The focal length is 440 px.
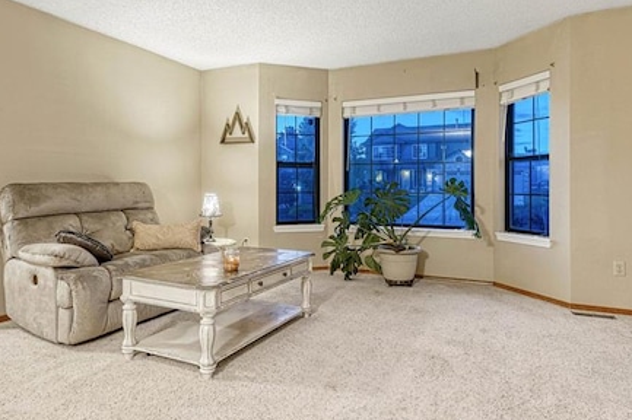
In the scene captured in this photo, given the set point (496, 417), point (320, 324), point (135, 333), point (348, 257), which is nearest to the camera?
point (496, 417)

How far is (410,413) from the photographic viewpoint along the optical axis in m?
2.07

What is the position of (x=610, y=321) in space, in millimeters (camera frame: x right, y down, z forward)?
(2279, 857, 3468)

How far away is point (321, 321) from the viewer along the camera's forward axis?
3394 mm

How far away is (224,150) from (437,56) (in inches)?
107

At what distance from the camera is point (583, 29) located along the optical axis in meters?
3.65

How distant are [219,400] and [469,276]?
344cm

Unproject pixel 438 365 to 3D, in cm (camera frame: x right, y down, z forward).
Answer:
(72, 91, 262)

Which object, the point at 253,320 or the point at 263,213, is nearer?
the point at 253,320

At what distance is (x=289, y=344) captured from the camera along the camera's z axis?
2.90 m

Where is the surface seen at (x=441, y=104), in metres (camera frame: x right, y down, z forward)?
(1.40, -1.18, 4.85)

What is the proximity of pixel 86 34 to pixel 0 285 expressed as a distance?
227 cm

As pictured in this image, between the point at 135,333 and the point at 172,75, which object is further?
the point at 172,75

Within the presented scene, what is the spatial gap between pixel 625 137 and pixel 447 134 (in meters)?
1.75

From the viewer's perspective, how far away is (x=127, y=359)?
2623mm

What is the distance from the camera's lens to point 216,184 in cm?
541

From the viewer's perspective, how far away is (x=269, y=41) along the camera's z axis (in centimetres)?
429

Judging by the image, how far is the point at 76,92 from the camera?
384 cm

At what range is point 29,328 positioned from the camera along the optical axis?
295cm

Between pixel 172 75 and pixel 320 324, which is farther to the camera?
pixel 172 75

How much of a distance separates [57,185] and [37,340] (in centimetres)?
123

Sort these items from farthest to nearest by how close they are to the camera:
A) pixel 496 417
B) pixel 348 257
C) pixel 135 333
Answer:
1. pixel 348 257
2. pixel 135 333
3. pixel 496 417

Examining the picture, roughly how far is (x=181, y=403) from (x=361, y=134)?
12.8ft
